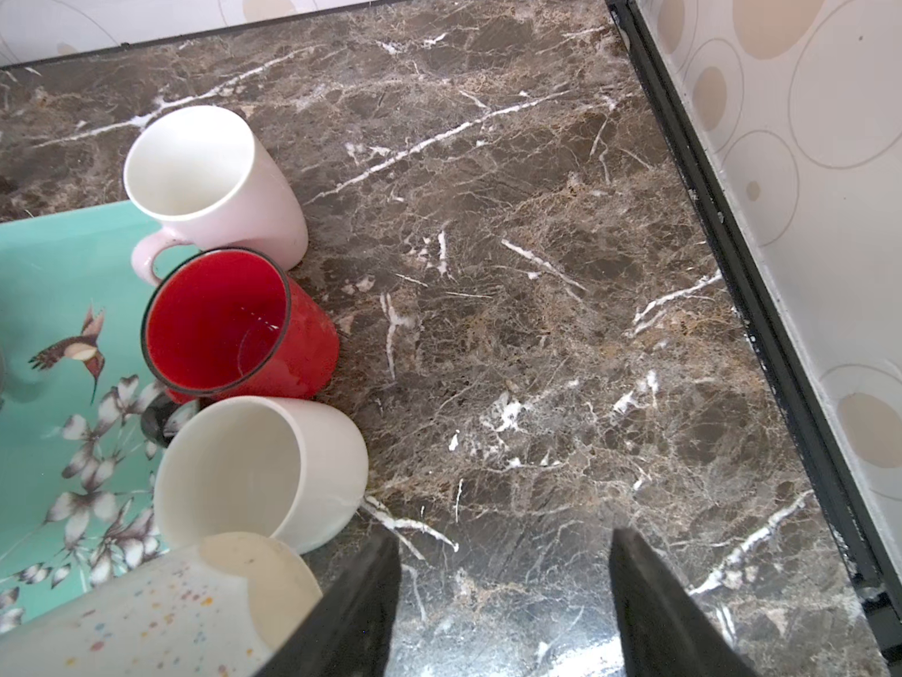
Which way does the tray seen at x=53, y=467 have to go in the picture to reach the handle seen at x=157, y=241? Up or down?
=> up
Left or right: in which direction does the tray seen at x=53, y=467 need to move to be horizontally centred, with the camera kept still?
=> right
To put the white mug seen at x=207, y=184 where the tray seen at x=53, y=467 is, should it go right or left in the photo?
=> left
